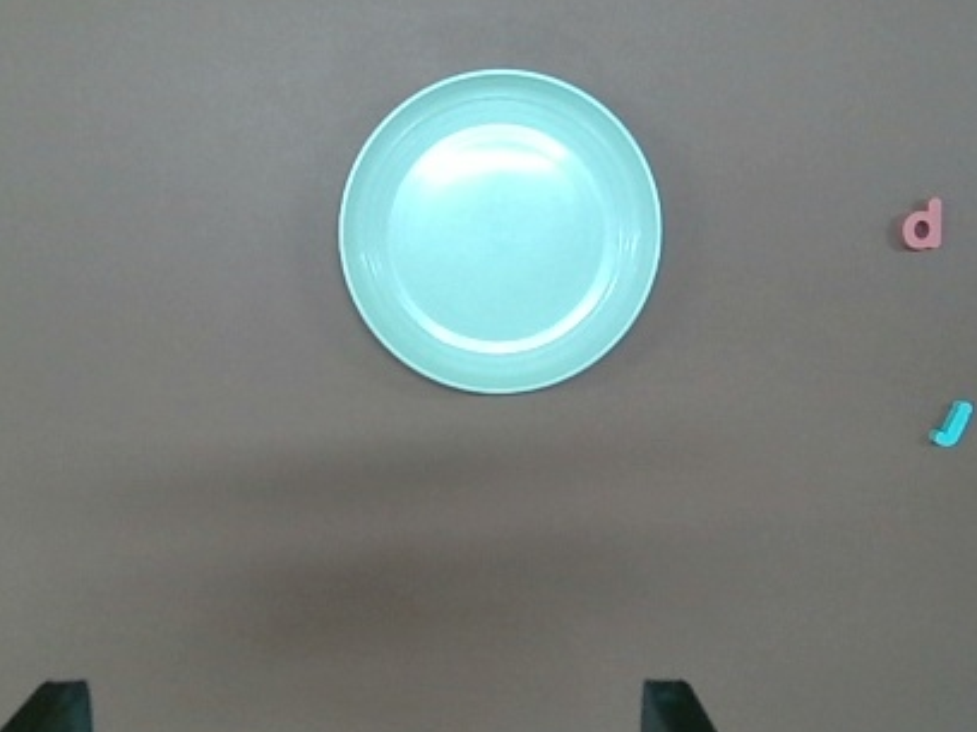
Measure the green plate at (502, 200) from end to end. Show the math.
Real size ≈ 19.6 cm
Opposite edges: (385, 344), (613, 117)
Size in the image = √((613 − 385)² + (344 − 117)²) = 322 px
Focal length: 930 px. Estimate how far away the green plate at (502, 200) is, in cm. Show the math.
Depth = focal length × real size ÷ size in the image = 930 × 19.6 ÷ 322 = 56.6 cm
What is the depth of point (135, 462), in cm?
60.5
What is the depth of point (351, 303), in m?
0.597
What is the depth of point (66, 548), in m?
0.611
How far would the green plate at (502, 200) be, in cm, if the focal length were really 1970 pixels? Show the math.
Depth = focal length × real size ÷ size in the image = 1970 × 19.6 ÷ 322 = 119.9 cm
